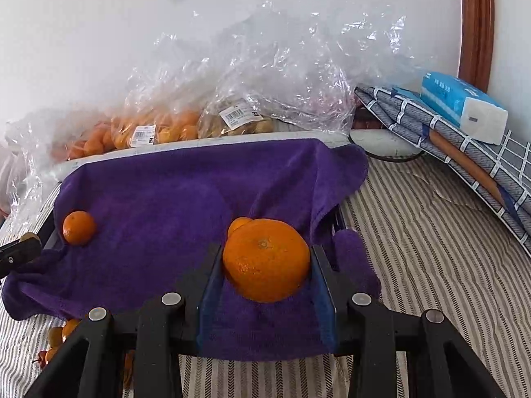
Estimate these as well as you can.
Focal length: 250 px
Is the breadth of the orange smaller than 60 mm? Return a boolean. true
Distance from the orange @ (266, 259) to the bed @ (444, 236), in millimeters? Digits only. 194
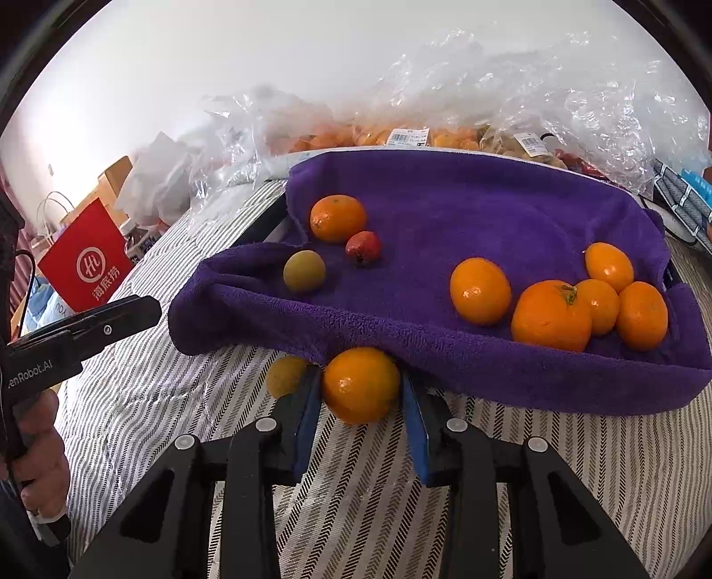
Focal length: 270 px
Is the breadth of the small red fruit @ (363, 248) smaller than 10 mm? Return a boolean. false
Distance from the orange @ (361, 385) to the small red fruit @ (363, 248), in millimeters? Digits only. 94
